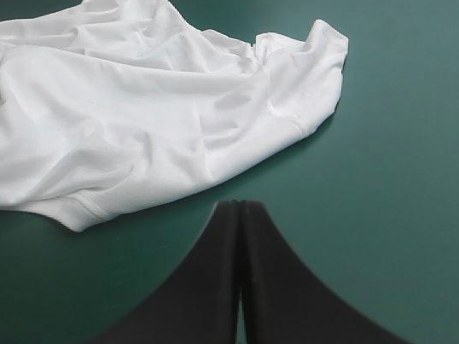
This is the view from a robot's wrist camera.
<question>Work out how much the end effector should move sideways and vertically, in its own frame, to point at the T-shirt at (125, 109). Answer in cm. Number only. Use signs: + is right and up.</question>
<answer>[-11.1, -6.9]</answer>
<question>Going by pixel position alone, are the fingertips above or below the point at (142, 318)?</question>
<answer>above</answer>
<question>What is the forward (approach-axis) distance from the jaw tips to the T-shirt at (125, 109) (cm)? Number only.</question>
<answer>30.4</answer>
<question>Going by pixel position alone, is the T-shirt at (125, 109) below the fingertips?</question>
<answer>no</answer>
